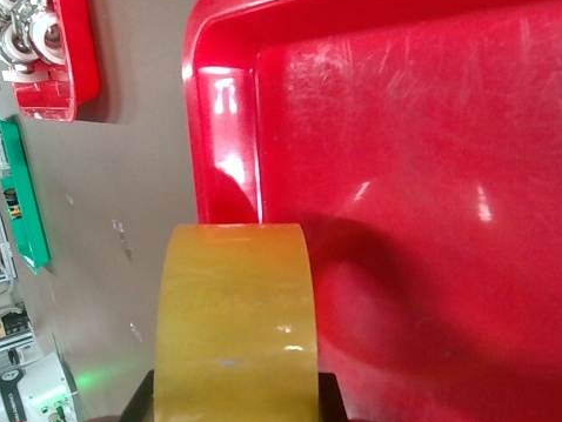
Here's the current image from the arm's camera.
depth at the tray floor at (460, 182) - 6.1 inches
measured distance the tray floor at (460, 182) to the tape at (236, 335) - 3.5 inches
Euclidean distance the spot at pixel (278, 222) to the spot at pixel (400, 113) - 3.9 inches
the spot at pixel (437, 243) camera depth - 6.6 inches
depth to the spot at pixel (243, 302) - 5.2 inches
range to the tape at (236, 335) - 5.0 inches
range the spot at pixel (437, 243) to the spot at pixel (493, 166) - 1.4 inches
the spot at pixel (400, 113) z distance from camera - 6.6 inches
